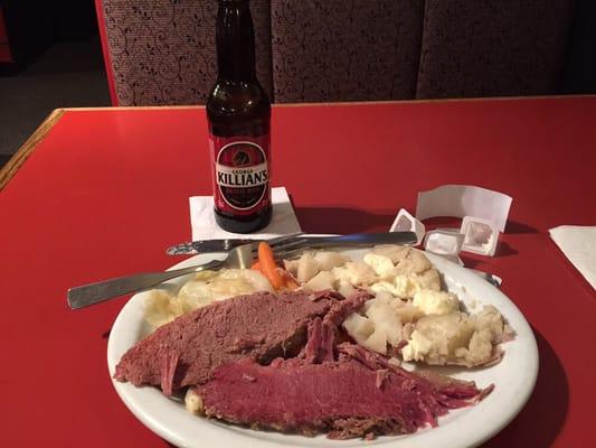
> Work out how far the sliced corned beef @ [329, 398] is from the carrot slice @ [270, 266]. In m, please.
0.170 metres
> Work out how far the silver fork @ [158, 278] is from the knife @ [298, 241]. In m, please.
0.136 metres
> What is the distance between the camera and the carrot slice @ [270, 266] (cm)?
82.2 centimetres
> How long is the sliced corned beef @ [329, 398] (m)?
0.201 metres
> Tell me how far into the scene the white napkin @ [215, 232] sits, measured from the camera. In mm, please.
921 millimetres
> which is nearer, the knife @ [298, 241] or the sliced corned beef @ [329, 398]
the sliced corned beef
